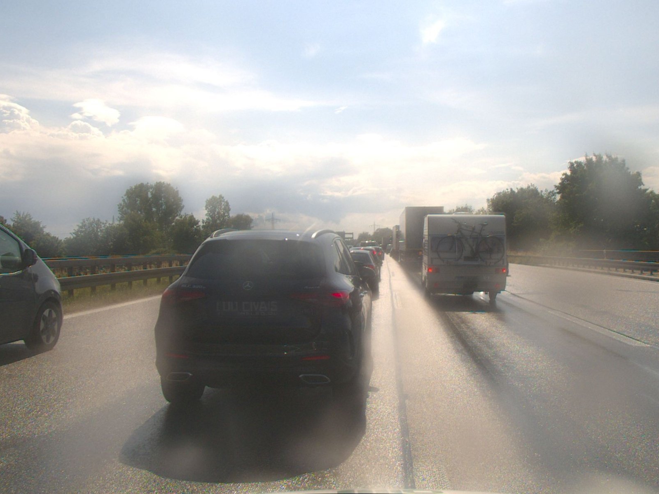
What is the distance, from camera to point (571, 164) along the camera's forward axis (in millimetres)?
57374

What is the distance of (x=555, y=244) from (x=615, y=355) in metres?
57.0

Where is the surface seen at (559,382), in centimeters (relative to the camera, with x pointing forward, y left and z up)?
(709, -247, -140)

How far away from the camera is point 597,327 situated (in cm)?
1260

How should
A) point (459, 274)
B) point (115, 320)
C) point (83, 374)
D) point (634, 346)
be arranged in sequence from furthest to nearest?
point (459, 274) > point (115, 320) > point (634, 346) > point (83, 374)

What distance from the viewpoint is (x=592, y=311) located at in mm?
15687

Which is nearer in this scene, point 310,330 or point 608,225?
point 310,330

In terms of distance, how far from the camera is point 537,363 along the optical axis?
340 inches

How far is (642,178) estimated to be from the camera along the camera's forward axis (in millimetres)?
53249

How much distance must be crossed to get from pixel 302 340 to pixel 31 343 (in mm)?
5596

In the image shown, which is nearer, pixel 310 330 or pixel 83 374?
pixel 310 330

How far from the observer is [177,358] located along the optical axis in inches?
215

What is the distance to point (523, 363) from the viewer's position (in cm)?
860

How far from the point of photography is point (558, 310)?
15982mm

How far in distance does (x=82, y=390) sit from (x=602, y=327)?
31.3ft

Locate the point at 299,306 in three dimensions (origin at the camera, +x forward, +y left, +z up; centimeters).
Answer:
(544, 24, -47)

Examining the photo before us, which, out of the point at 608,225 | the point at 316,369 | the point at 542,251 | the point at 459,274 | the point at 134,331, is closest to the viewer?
the point at 316,369

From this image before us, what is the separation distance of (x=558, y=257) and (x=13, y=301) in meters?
48.5

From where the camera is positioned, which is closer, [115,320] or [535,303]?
[115,320]

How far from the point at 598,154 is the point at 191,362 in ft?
191

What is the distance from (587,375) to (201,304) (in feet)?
15.9

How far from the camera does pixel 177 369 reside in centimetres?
542

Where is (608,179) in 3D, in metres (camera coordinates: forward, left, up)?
(53.25, -22.71, 5.24)
